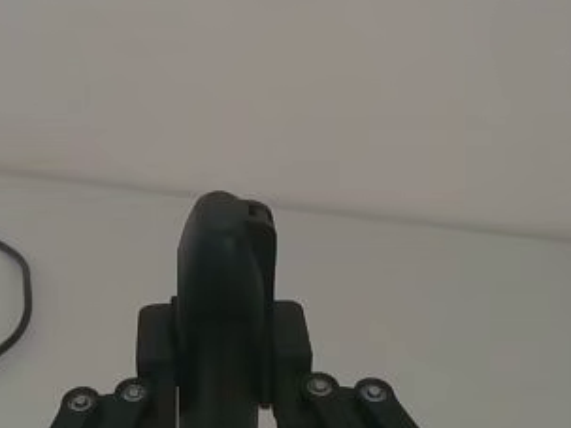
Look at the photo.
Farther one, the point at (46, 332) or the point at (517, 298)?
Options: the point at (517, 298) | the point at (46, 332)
the point at (517, 298)
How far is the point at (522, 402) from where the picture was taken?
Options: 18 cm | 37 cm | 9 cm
37 cm
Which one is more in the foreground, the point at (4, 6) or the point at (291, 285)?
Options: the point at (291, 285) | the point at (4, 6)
the point at (291, 285)
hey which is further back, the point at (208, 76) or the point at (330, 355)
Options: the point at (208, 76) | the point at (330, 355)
the point at (208, 76)
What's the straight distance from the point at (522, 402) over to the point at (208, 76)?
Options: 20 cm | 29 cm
29 cm
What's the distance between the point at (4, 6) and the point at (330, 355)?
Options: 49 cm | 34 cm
34 cm
